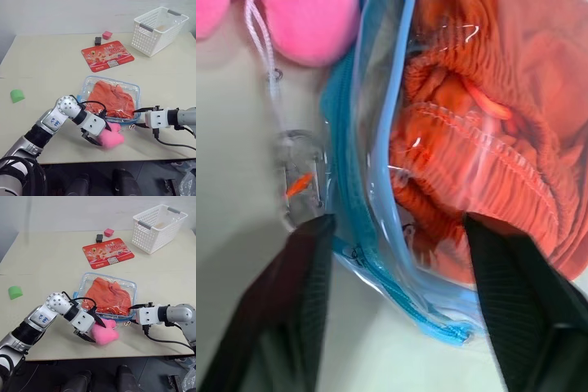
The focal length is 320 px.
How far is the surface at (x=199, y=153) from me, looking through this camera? The surface at (x=199, y=153) sits about 9.7cm away.
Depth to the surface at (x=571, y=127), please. 14.5cm.
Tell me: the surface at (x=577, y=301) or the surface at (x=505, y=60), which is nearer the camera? The surface at (x=577, y=301).
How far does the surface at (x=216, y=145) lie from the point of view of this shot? It's about 10.0cm away.
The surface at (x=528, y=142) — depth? Approximately 12.3cm.
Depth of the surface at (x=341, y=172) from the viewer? Depth: 10.5cm.
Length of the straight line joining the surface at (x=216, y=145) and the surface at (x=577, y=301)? About 10.7cm, straight-line.
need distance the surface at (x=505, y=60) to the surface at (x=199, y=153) ~10.7cm
